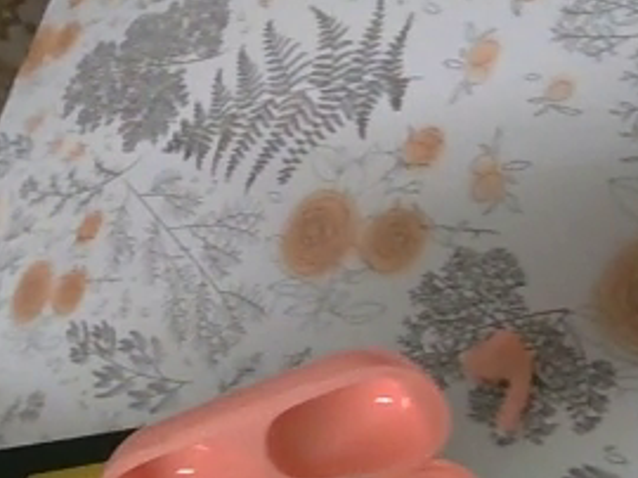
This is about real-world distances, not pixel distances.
direct distance the spot at pixel (282, 320)–the spot at pixel (246, 252) = 46 mm
Euclidean the spot at pixel (395, 169)–the spot at pixel (620, 280) = 109 mm
the spot at pixel (395, 169) depth estimate = 382 mm
the spot at pixel (246, 252) depth (from camera) = 421 mm
depth separation the spot at pixel (525, 247) to the spot at pixel (199, 147) = 149 mm
nearer item, the spot at pixel (282, 320) vs the spot at pixel (133, 282) = the spot at pixel (282, 320)
the spot at pixel (620, 280) depth (from camera) = 303 mm
